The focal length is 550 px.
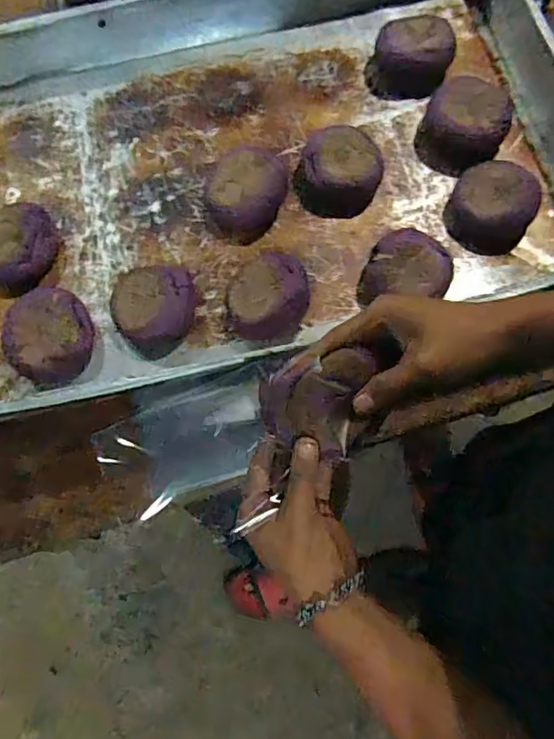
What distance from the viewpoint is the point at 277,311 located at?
482mm

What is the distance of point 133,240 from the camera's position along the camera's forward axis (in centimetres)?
54.6

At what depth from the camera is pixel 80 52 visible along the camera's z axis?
58.5cm

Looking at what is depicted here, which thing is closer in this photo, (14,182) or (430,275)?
(430,275)

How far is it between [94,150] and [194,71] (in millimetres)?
144

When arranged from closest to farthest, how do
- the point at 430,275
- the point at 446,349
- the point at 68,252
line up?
the point at 446,349
the point at 430,275
the point at 68,252

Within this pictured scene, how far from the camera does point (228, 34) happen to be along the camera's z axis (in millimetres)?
611

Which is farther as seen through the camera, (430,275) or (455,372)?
(430,275)

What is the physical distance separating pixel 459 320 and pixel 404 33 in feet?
1.264

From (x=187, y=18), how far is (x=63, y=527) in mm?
544

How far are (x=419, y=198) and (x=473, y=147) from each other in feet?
0.224

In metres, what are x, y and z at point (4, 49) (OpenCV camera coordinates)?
(-0.286, -0.334, 0.562)

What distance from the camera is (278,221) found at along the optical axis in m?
0.545

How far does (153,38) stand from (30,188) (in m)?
0.217

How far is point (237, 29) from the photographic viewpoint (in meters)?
0.608

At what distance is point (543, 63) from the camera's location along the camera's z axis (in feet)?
1.923

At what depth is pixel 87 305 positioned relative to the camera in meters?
0.523

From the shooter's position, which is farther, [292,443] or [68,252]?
[68,252]

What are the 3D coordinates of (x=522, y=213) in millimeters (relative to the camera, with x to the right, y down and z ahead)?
(224, -144, 514)

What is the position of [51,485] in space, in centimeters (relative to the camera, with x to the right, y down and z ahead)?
(-21.3, 10.8, 51.2)

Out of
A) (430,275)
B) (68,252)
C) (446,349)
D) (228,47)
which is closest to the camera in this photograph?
(446,349)

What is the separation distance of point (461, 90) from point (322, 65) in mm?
155

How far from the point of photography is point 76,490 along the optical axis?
0.516 metres
